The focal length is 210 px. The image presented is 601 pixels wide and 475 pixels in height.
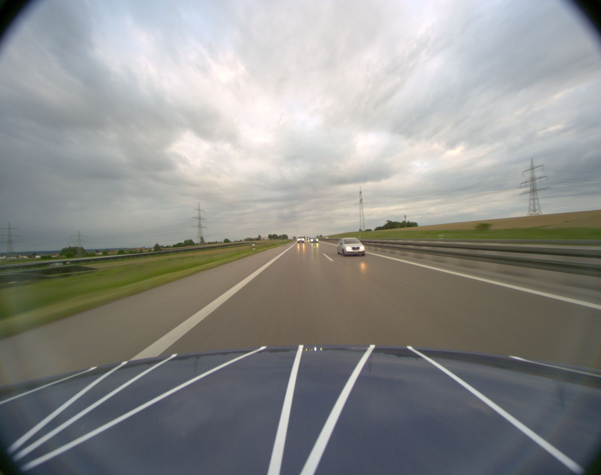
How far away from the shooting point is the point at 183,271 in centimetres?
1265

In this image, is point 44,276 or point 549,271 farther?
point 44,276

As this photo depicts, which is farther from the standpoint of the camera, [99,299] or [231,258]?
[231,258]

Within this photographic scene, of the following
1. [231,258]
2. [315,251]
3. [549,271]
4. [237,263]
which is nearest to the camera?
[549,271]

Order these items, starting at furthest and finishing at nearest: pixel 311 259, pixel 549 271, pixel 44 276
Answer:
1. pixel 44 276
2. pixel 311 259
3. pixel 549 271

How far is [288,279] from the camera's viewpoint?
337 inches

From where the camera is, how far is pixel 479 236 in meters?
31.1

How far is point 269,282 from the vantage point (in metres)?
7.97

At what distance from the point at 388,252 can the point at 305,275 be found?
12.6 metres

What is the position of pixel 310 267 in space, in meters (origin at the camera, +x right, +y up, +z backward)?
(0.47, -1.50, -11.38)

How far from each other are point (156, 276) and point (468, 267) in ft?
47.7

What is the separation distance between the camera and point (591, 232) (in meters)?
22.0

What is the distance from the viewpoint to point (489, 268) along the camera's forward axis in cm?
926

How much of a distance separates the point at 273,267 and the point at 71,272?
248 ft

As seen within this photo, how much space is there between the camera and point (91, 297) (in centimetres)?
724

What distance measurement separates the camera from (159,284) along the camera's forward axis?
8.12 meters

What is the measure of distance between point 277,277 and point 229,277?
2.16m

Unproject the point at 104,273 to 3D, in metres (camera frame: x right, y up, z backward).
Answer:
(-36.83, -6.29, -39.42)

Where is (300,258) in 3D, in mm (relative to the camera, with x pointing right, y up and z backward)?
(-100, -1450, -16722)

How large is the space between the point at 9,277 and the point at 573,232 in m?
85.0

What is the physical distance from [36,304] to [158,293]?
2.99 meters

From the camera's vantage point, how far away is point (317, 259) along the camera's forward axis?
15.3m

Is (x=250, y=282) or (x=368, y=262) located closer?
(x=250, y=282)
